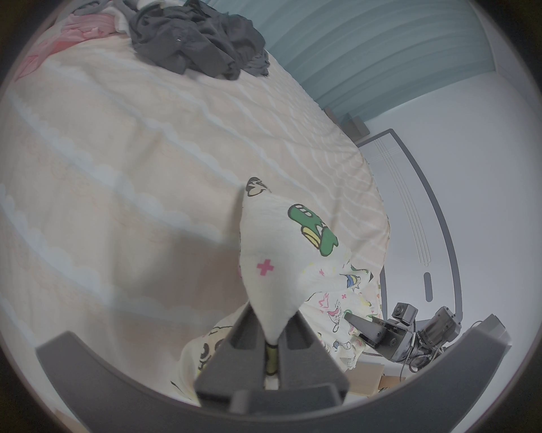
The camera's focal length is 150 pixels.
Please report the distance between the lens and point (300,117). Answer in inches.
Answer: Around 17.8in.
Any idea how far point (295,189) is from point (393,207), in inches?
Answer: Roughly 36.5in in a straight line.
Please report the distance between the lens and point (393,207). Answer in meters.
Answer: About 0.785m from the camera.
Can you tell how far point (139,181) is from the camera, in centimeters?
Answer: Roughly 9.8cm from the viewpoint.
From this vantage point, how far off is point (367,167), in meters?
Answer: Roughly 0.690m from the viewpoint.
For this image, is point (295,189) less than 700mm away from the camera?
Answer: Yes
